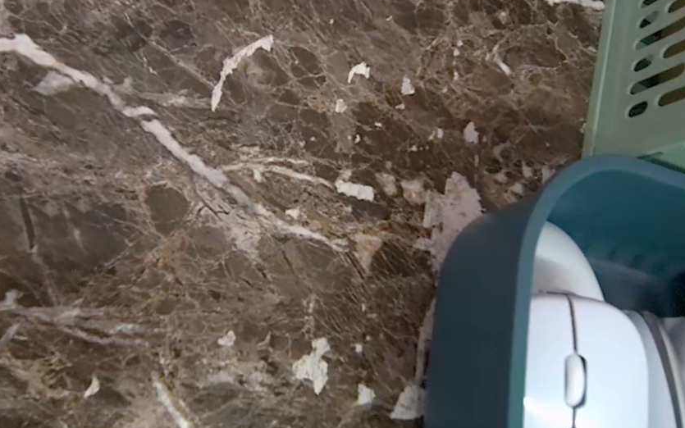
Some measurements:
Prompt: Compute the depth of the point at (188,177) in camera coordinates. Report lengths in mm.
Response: The camera is 207 millimeters from the point at (188,177).

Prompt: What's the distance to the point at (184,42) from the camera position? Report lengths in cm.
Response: The point at (184,42) sits about 21.4 centimeters away.

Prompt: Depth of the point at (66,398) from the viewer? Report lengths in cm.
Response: Depth: 17.8 centimeters.

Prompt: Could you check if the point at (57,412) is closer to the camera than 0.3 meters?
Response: Yep

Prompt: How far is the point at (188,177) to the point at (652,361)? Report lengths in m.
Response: My estimate is 0.193 meters.

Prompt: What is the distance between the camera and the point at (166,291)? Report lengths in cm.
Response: It's about 19.7 centimeters away.

